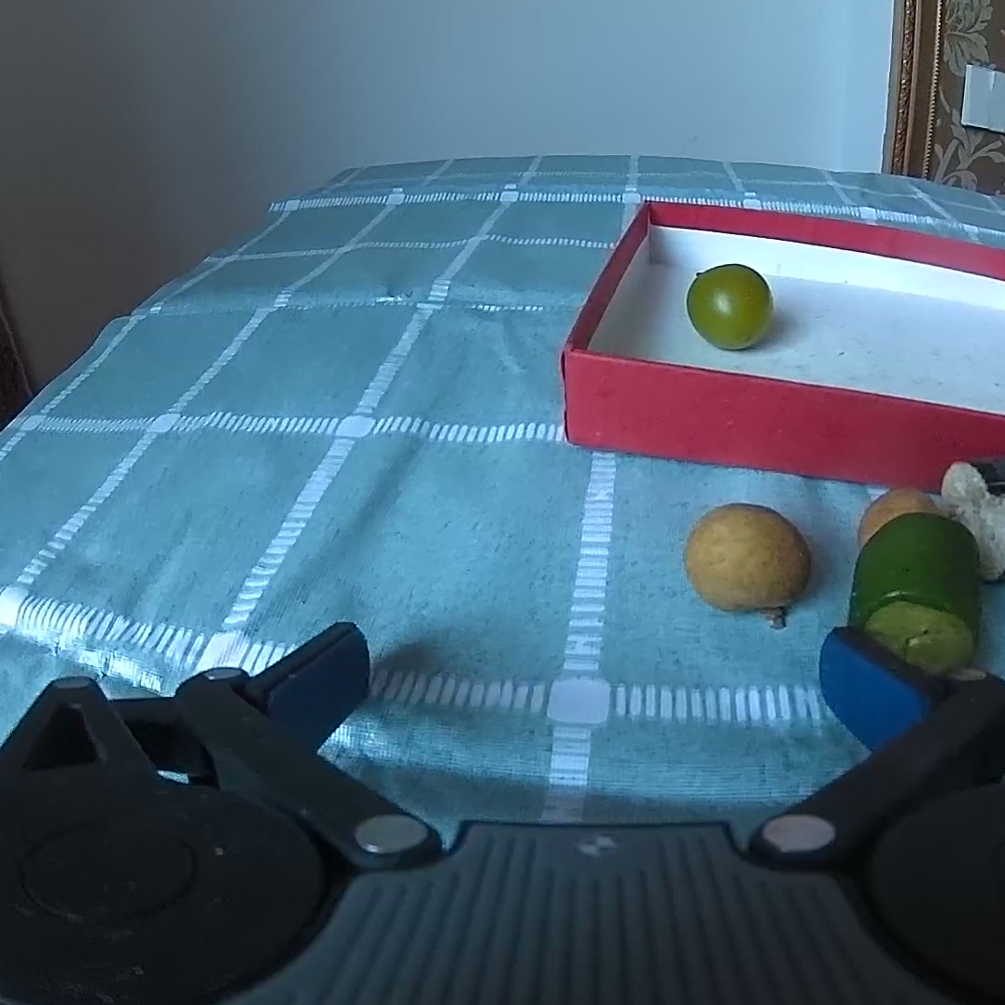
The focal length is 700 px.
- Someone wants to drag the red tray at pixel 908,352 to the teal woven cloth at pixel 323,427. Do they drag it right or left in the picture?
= left
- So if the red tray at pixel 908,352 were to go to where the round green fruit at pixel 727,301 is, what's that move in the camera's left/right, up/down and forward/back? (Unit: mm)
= left: 87, up: 13, back: 22
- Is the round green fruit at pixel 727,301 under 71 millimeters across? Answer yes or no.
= Yes
